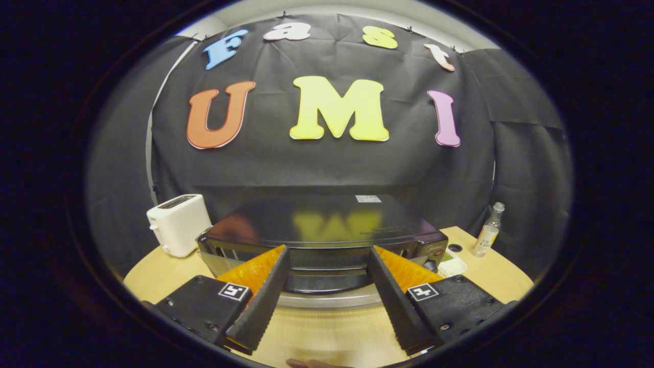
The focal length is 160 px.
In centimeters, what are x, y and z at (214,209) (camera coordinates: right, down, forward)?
(-45.3, 9.8, 51.0)

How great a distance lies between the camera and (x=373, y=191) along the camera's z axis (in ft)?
1.843

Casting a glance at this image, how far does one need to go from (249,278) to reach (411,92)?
79.2 cm

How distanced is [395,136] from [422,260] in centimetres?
51.2

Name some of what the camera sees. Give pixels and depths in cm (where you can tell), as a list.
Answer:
- black glossy toaster oven [322, 232]: 20.0 cm
- round pale wooden worktop [327, 332]

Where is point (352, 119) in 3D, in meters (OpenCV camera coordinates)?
(0.072, -0.270, 0.529)

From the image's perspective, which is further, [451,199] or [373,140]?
[451,199]

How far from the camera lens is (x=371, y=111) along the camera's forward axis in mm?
528

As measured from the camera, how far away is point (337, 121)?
52.4cm

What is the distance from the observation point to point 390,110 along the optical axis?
1.745 ft

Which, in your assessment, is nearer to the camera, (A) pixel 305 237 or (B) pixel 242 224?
(A) pixel 305 237

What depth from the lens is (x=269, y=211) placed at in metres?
0.267

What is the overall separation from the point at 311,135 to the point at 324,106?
13.5cm

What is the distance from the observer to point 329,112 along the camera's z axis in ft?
1.695

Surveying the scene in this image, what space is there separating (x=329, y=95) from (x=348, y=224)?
1.718 ft

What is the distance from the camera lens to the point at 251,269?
0.095 m

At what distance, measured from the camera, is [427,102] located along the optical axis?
0.520 metres

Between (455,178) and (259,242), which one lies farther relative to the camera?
(455,178)
